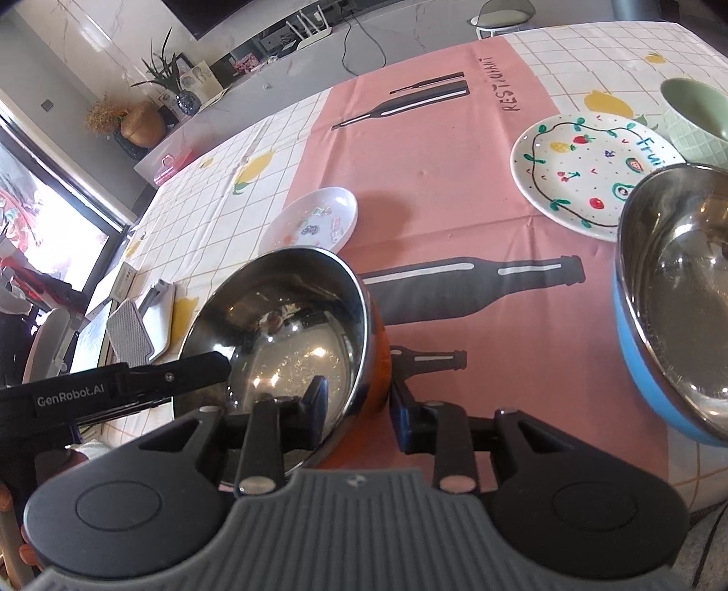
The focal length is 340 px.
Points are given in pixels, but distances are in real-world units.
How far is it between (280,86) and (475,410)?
1.876 meters

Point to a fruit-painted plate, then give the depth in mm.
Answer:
(591,167), 190 mm

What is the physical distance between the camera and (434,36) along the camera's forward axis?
1.187 m

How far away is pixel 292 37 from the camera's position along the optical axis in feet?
4.634

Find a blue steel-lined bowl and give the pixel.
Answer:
(673,318)

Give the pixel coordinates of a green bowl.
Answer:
(695, 114)

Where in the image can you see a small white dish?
(313, 222)

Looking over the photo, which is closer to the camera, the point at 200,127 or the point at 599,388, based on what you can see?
the point at 599,388

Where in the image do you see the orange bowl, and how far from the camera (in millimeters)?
(282, 327), 179 millimeters

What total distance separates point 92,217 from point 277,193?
8.720ft

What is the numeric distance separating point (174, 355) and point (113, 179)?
2600 millimetres

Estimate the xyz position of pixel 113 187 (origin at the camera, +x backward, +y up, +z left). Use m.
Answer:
(-2.014, 0.920, 1.890)

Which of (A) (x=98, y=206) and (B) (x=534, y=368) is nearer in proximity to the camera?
(B) (x=534, y=368)

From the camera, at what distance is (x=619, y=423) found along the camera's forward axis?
0.406 ft

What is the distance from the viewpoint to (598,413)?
0.132 meters

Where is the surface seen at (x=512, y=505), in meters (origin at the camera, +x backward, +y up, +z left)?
(-0.048, -0.035, -0.027)

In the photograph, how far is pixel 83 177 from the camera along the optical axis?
176.4cm

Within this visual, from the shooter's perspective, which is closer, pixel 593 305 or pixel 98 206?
pixel 593 305

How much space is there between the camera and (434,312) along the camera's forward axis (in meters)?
0.206

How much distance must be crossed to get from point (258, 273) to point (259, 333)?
3.4 cm

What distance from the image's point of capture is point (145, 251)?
1.697 feet

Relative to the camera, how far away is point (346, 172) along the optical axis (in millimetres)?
326
